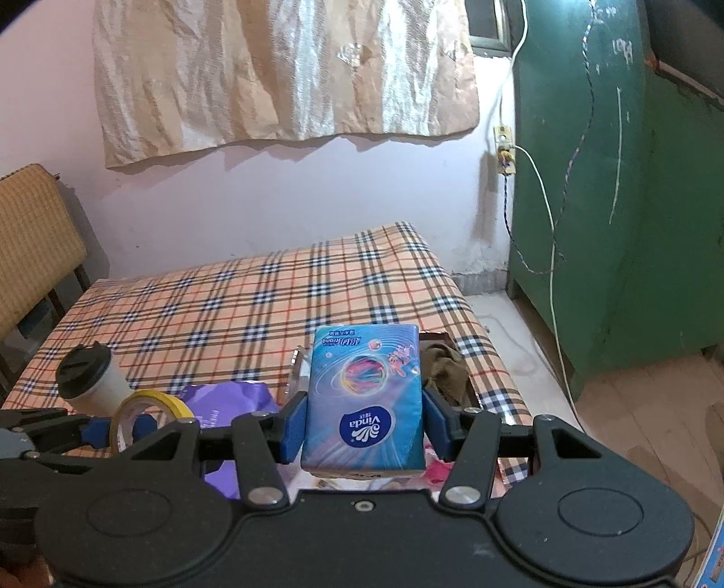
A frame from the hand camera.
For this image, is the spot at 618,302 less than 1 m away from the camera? yes
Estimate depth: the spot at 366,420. about 0.122 m
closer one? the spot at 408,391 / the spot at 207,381 the spot at 408,391
